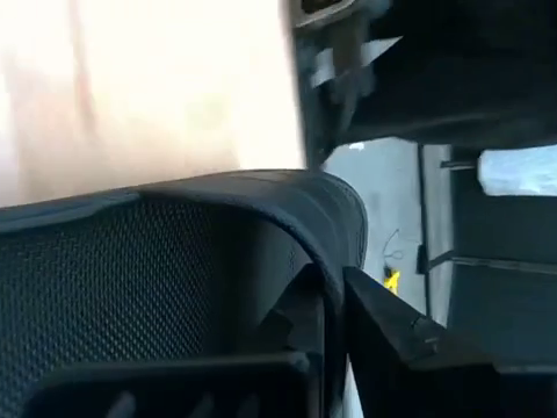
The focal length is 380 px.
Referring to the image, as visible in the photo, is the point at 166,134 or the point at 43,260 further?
the point at 166,134

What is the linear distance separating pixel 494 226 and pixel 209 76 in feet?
6.970

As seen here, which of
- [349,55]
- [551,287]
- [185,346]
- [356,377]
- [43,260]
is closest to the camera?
[356,377]

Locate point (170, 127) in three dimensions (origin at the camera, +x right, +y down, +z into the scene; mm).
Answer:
(-49, -37, 173)

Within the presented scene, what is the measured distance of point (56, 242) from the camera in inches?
4.73

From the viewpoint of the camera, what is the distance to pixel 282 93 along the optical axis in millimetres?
217

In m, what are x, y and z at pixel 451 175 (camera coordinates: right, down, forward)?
(1.014, -0.193, 2.136)

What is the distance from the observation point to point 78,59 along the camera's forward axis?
0.149 metres

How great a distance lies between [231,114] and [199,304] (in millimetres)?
99

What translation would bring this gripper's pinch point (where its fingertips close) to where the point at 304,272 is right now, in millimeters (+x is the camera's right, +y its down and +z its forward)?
(-9, -3, -10)

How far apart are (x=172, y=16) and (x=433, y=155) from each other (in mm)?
2044

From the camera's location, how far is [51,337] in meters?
0.118

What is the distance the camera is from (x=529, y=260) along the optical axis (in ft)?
5.911

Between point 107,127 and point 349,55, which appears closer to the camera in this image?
point 107,127

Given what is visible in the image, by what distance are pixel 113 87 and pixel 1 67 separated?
0.036 metres

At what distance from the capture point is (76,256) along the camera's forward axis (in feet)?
0.403

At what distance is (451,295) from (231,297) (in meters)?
2.224

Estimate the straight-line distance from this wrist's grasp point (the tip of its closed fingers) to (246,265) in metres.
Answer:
0.054

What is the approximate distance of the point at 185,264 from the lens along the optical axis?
5.54 inches

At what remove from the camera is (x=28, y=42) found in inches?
5.46

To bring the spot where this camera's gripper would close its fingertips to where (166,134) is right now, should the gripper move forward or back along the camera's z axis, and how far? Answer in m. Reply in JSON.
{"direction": "forward", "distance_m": 0.064}

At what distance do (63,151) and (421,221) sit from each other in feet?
6.600

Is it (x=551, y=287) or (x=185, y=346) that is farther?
(x=551, y=287)

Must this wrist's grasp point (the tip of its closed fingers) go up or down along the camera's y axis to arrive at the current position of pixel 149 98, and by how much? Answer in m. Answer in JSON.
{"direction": "up", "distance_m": 0.069}

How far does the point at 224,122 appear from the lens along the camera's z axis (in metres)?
0.192

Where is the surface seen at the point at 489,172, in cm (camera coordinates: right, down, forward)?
(111.0, -19.3, 191.3)

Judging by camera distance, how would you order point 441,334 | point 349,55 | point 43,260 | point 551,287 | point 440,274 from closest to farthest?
point 441,334
point 43,260
point 349,55
point 551,287
point 440,274
